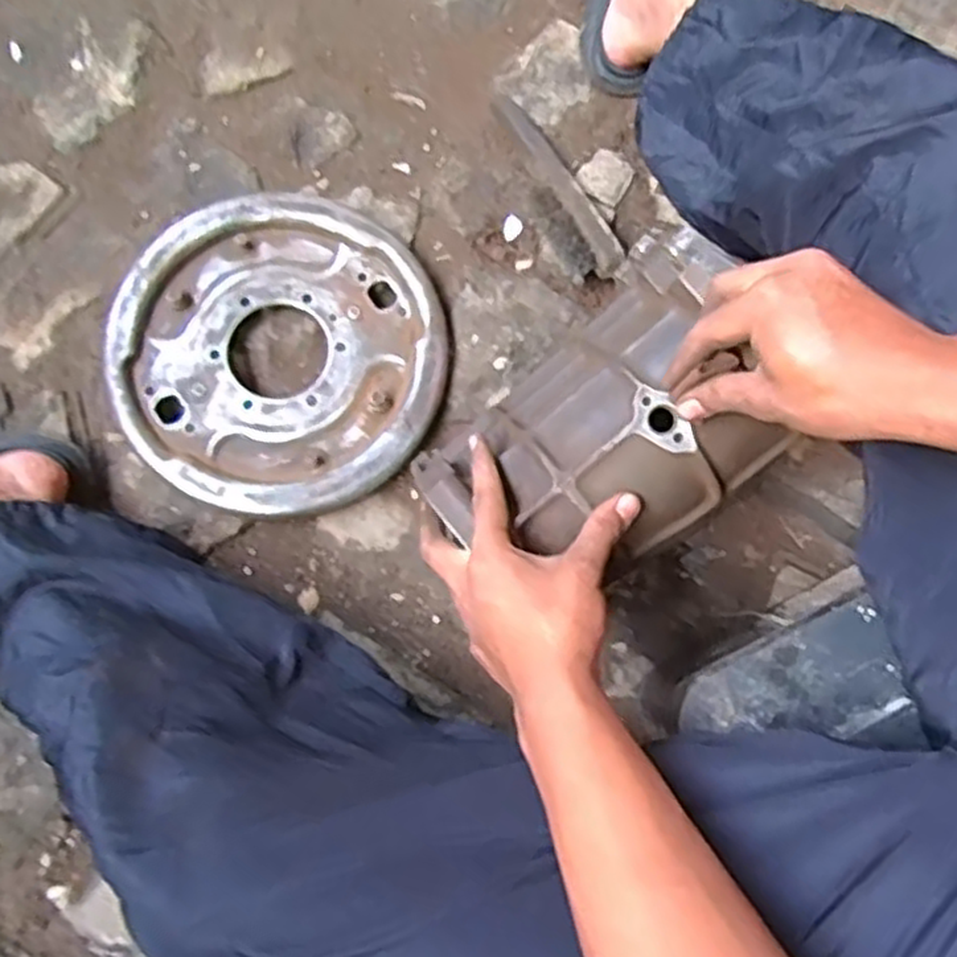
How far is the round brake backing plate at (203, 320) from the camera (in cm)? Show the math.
Endpoints: (102, 355), (450, 355)
Real size ≈ 32.2 cm
Apparent size = 450 - 102 = 348 px
Focal length ≈ 850 px
Depth = focal length * real size / apparent size = 850 * 32.2 / 348 = 78.6 cm
